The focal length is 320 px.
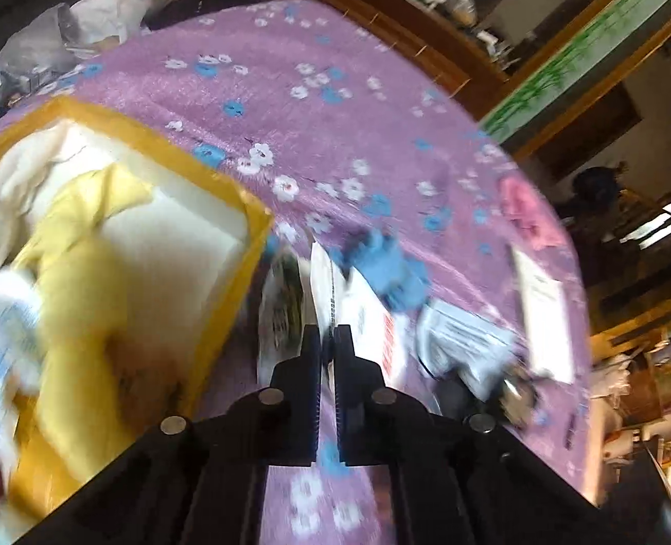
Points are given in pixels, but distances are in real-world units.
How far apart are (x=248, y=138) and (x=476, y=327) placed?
23.7 centimetres

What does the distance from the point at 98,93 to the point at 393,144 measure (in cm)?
30.7

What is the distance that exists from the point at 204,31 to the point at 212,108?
0.459 feet

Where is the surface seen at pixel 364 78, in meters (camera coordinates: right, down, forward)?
(0.042, -0.267, 0.380)

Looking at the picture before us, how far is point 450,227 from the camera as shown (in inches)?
13.02

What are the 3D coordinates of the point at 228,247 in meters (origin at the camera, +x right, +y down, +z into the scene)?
(-0.065, -0.015, 0.184)

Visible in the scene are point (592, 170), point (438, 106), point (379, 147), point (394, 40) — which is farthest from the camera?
point (592, 170)

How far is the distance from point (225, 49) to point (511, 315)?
1.440ft

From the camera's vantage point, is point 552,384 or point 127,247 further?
point 552,384

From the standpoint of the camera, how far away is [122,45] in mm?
190

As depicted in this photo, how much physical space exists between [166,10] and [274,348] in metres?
1.022

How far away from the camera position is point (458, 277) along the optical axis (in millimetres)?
297

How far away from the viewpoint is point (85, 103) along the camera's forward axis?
0.435 ft

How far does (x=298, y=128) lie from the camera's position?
0.267m

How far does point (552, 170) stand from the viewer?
127.01 inches

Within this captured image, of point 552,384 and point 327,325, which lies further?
point 552,384

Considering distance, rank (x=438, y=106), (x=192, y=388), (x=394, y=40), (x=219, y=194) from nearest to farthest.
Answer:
(x=192, y=388)
(x=219, y=194)
(x=438, y=106)
(x=394, y=40)

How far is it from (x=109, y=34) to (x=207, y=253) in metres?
0.812

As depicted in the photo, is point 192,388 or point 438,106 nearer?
point 192,388

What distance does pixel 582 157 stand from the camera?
2.915 m

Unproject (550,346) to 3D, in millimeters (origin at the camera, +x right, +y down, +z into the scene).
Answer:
(307, 111, 369)

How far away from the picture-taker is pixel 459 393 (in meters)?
0.225

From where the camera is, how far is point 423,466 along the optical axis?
0.057 m
